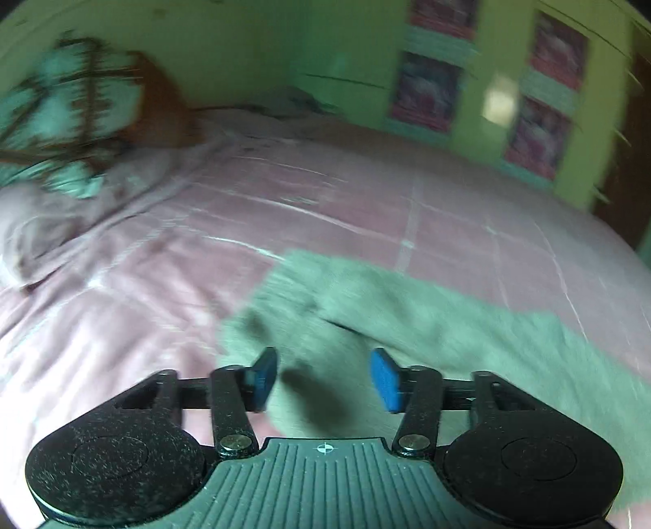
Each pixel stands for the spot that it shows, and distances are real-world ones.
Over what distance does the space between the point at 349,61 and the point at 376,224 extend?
1.684m

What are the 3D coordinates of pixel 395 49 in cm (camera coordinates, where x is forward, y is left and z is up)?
(142.3, -43.4, 141.2)

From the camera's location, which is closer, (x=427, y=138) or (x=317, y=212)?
(x=317, y=212)

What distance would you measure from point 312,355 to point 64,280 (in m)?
0.288

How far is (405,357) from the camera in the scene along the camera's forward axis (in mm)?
224

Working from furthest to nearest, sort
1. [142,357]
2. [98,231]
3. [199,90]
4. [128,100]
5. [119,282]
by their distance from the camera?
1. [199,90]
2. [128,100]
3. [98,231]
4. [119,282]
5. [142,357]

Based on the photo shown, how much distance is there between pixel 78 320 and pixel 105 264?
92 millimetres

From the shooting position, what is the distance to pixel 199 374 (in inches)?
7.99

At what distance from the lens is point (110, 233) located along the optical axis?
330 millimetres

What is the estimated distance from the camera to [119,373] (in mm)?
186

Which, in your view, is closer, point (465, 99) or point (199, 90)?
point (199, 90)

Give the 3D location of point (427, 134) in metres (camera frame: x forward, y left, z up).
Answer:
(1.690, -0.652, 0.933)

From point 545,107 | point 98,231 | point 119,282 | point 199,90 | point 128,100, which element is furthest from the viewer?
point 545,107

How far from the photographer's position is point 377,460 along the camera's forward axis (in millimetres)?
57

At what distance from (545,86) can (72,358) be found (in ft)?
7.532

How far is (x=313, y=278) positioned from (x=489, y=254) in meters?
0.338

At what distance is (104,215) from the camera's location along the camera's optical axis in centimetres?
35.7

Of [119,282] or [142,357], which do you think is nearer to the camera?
[142,357]

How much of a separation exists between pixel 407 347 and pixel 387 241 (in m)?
0.221

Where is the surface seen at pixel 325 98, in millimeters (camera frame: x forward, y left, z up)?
(1727, -11, 1190)

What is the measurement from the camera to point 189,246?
33.7 cm

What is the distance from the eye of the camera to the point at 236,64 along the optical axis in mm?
999

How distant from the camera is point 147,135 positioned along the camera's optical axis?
1.573 feet
